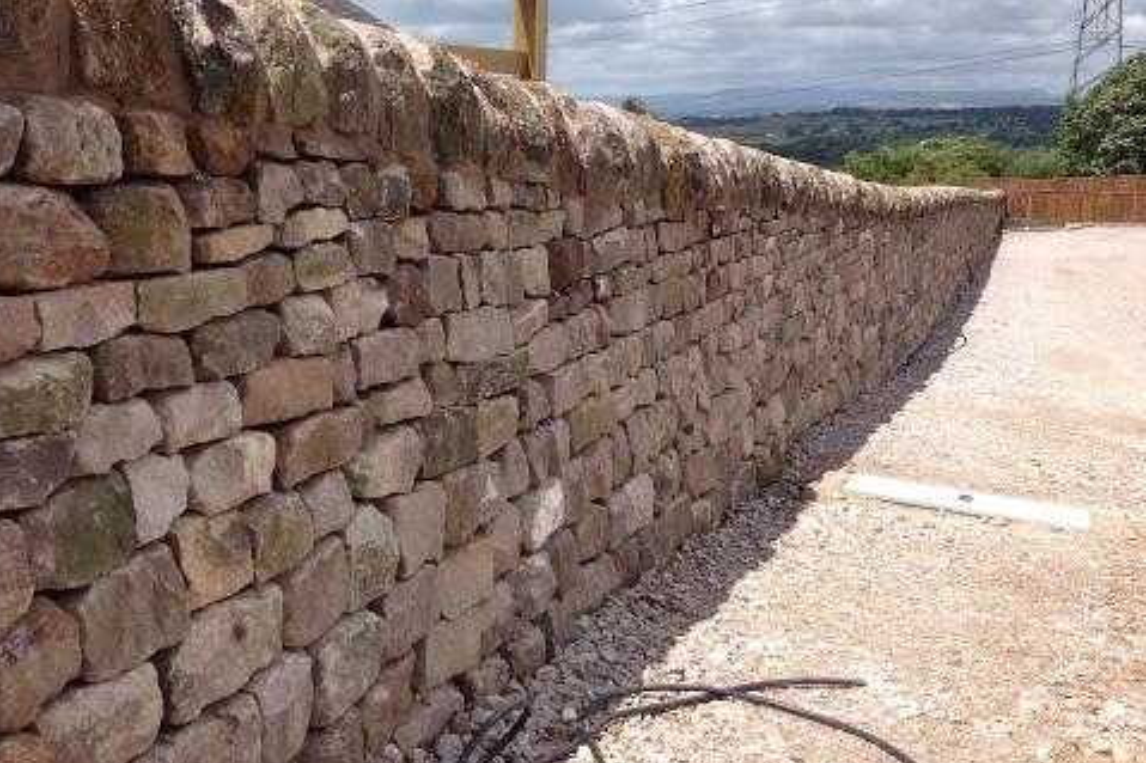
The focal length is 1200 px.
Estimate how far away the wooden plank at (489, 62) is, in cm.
502.7
